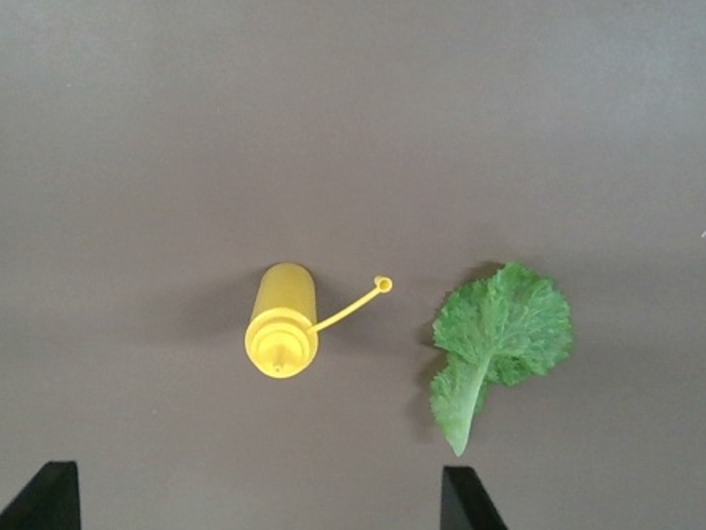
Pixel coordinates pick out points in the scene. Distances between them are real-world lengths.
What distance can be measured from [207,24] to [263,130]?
0.093 meters

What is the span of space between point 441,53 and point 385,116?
6.6cm

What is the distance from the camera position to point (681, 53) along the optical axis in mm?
518

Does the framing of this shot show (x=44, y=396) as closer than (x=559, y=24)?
No

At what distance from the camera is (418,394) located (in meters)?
0.573

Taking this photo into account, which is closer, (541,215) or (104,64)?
(104,64)

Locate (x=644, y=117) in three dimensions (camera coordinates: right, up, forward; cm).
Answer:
(24.0, 12.2, 52.8)

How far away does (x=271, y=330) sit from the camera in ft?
1.284

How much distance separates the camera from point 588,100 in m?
0.520

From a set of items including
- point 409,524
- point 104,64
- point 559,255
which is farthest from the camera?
point 409,524

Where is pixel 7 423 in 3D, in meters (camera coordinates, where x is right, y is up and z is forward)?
(-0.318, -0.146, 0.546)

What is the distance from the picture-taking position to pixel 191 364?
54.7 cm

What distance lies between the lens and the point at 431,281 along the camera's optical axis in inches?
21.55

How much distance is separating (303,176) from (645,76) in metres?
0.292

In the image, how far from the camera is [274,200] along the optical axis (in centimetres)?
51.8

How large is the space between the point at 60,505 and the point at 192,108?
0.408m

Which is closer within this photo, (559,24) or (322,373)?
(559,24)

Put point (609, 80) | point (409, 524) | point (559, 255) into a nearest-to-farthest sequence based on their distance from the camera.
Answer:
point (609, 80) < point (559, 255) < point (409, 524)

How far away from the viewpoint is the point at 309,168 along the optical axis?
0.514 m

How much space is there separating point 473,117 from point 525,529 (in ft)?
1.305

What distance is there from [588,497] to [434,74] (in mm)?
424

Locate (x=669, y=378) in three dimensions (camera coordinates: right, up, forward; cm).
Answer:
(28.9, -10.4, 58.9)

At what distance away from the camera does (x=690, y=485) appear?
61.9cm
